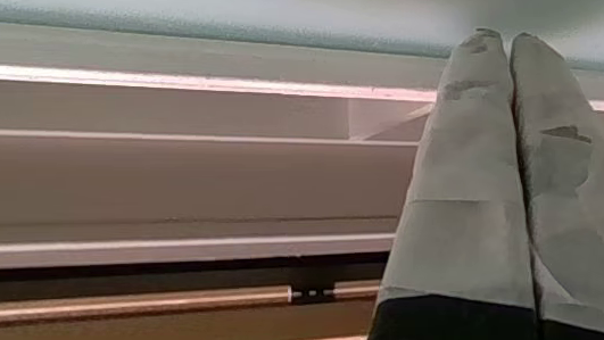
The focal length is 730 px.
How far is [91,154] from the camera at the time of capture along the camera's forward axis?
31.31 inches

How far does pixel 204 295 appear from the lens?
986 millimetres

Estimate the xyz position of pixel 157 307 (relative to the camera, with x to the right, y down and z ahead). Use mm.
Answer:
(-169, 164, 958)

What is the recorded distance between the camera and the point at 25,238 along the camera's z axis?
767 millimetres

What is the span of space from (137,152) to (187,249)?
0.117m

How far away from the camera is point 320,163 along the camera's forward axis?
862mm

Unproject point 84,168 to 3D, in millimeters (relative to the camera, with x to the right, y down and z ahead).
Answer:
(-213, -4, 791)

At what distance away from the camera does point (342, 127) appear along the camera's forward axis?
85.0 centimetres

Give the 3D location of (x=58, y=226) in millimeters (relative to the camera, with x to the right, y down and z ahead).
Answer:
(-232, 53, 778)

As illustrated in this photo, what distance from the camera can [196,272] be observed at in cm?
97.3

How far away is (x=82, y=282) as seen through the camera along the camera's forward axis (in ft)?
3.114

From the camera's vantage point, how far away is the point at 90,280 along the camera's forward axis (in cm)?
95.0

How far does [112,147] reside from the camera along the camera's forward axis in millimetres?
805
